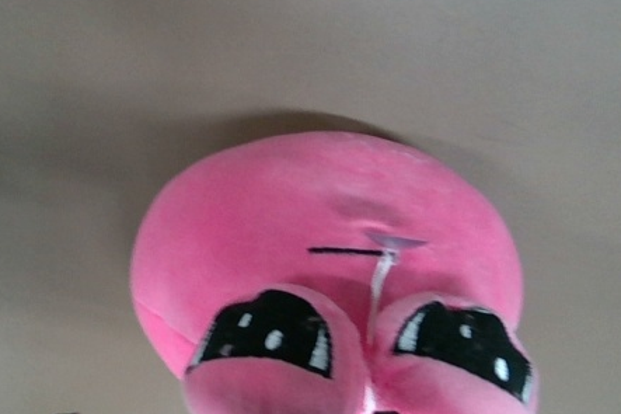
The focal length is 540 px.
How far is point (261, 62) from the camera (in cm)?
28.3
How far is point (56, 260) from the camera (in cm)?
35.0
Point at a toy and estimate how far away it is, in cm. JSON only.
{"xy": [325, 281], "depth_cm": 19.3}
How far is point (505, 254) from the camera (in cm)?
23.5
